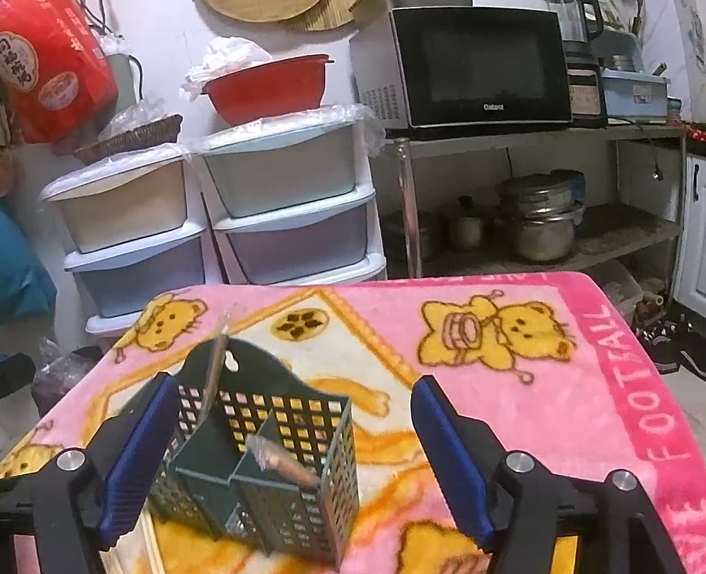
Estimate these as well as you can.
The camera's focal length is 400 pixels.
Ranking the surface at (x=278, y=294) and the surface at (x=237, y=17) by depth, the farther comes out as the surface at (x=237, y=17).
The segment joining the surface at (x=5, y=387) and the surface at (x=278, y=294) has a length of 56.4 cm.
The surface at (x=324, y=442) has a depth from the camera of 28.2 cm.
